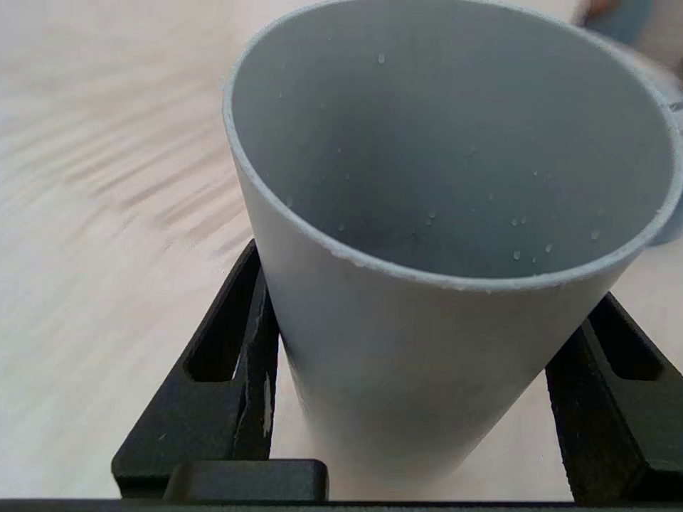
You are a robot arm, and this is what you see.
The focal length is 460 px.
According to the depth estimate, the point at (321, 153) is 123 mm from the camera.
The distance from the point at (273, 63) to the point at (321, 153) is 31 mm.
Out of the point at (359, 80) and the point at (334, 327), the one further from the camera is the point at (359, 80).
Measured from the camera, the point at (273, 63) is 95 mm away.
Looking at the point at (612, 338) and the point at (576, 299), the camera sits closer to the point at (576, 299).
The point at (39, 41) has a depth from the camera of 389 mm.
